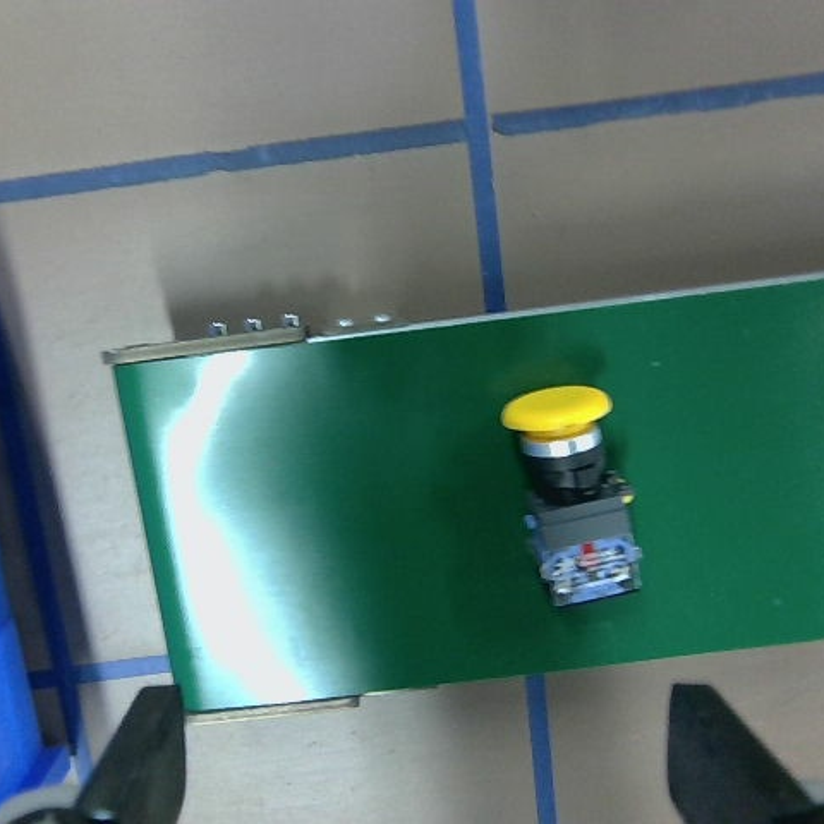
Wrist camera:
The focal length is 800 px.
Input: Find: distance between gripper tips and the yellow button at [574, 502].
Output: 0.161 meters
